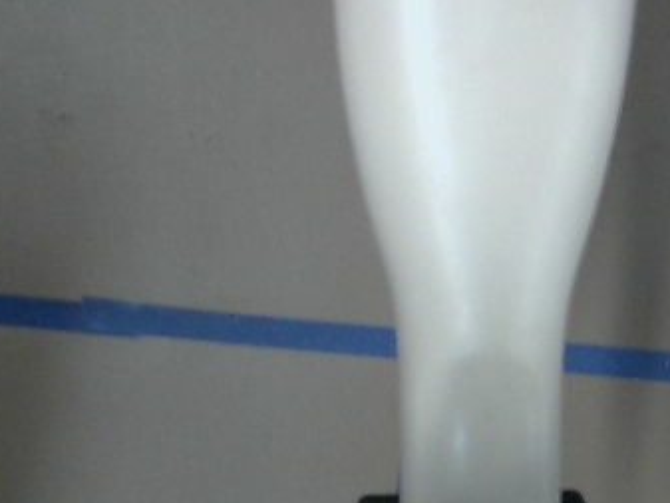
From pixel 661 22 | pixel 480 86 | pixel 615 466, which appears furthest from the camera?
pixel 615 466

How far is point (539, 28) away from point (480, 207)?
0.027 m

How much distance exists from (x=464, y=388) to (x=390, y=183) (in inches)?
1.28

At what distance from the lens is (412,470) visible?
0.138 meters

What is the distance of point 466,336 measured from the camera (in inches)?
5.26

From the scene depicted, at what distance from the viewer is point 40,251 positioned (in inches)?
10.59

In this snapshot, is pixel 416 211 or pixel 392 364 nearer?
pixel 416 211

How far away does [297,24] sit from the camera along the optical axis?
0.243 metres

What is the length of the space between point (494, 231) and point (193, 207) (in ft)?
0.470

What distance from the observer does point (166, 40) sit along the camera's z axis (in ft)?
0.810

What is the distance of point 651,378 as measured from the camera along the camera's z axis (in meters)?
0.271

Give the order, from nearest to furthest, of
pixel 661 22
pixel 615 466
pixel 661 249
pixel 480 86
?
pixel 480 86 < pixel 661 22 < pixel 661 249 < pixel 615 466

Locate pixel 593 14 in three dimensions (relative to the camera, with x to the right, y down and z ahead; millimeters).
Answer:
(37, -34, 129)

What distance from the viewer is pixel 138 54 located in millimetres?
248

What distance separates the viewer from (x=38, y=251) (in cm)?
26.9

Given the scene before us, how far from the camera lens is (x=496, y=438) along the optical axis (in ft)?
0.432

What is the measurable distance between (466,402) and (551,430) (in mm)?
15

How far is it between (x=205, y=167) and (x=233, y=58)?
32mm

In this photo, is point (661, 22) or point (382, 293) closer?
point (661, 22)

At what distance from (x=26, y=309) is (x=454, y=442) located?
0.584 ft

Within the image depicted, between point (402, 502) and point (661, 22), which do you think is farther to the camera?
point (661, 22)

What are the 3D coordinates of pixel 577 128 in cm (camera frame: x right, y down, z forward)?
(3.6, -1.8, 13.2)

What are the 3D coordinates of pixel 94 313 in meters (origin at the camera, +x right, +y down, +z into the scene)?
(-0.069, 0.018, 0.274)
